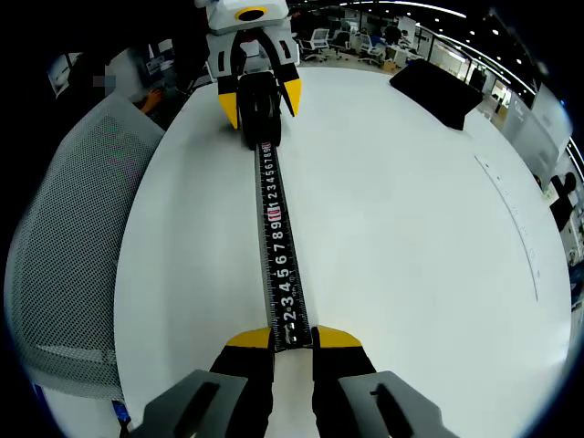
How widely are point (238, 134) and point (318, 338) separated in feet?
0.851

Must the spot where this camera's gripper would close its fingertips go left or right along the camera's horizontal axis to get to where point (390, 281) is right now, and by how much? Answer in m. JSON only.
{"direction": "right", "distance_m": 0.071}

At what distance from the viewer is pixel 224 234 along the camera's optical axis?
0.525 feet

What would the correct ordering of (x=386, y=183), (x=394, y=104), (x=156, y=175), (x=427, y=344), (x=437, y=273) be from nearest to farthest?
(x=427, y=344) < (x=437, y=273) < (x=386, y=183) < (x=156, y=175) < (x=394, y=104)

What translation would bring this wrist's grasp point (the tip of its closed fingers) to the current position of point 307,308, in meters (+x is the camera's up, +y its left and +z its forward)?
(0.006, -0.006, 0.004)

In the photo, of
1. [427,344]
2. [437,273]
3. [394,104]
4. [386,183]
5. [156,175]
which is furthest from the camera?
[394,104]

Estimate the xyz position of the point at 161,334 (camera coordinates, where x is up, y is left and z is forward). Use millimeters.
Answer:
(-88, 113, 120)

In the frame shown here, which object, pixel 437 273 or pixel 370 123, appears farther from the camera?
pixel 370 123

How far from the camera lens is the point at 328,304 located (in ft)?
0.427

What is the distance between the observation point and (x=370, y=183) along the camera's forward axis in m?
0.176

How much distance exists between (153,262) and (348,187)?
0.203m

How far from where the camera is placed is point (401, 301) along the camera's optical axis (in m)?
0.126

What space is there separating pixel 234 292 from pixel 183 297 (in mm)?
47

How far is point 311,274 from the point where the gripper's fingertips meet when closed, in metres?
0.035

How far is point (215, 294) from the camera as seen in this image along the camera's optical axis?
13.7 cm

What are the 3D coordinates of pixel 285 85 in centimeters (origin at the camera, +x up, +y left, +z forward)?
(17.0, 1.0, 17.9)

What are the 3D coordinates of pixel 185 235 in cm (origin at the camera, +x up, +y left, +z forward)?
(-0.5, 10.1, 16.2)

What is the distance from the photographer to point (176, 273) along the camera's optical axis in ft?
0.478

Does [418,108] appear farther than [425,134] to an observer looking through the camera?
Yes

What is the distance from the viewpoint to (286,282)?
0.427 feet

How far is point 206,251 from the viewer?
154mm

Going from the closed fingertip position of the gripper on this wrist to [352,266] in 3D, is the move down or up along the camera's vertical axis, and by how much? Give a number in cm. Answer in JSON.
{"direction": "up", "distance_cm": 3.4}

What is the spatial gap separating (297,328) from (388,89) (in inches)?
17.57

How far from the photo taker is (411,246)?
14.5 centimetres

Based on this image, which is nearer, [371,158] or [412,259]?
[412,259]

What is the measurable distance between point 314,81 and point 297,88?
0.212 meters

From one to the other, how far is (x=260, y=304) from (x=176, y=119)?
1.360ft
